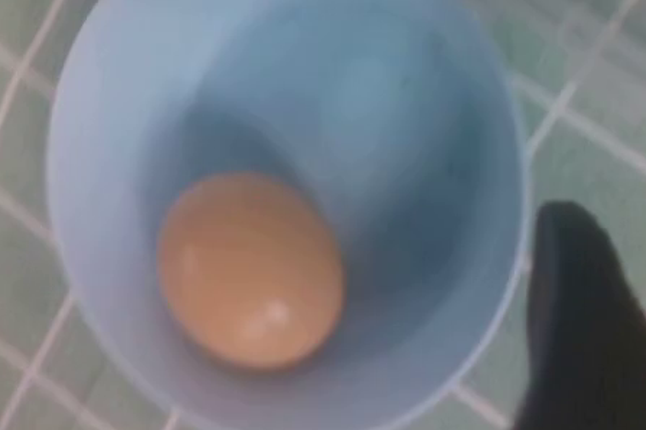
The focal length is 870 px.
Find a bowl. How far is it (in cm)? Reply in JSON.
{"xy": [282, 45], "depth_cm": 25.3}
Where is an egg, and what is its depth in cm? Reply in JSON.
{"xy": [250, 259], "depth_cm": 21.7}
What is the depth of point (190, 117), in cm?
26.1
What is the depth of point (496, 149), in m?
0.23
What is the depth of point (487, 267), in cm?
22.3
